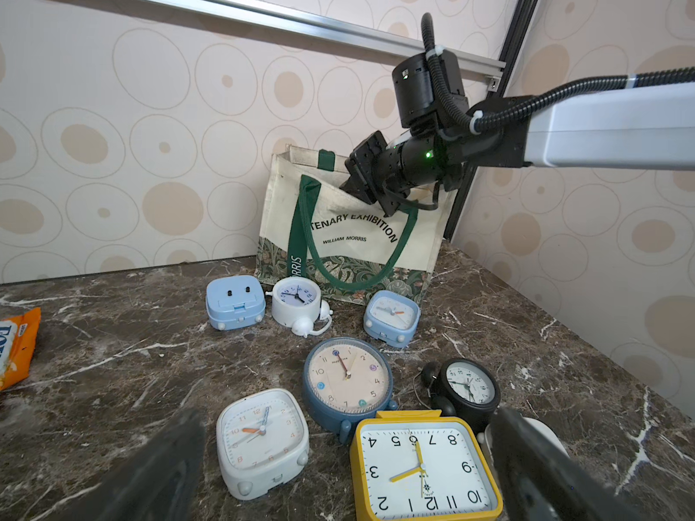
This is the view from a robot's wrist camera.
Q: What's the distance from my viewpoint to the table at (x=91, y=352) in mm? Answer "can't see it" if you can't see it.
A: Close to 404 millimetres.
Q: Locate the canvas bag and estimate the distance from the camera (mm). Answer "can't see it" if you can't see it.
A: (x=352, y=235), 503 millimetres
